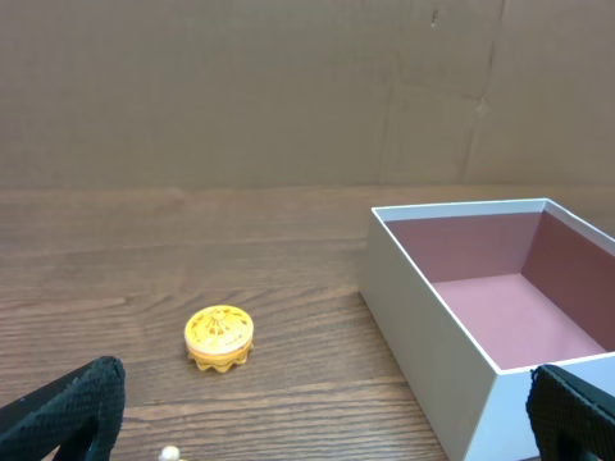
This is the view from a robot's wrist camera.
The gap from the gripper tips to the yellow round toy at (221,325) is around 24.0 centimeters.
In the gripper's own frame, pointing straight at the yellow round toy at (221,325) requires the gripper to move down.
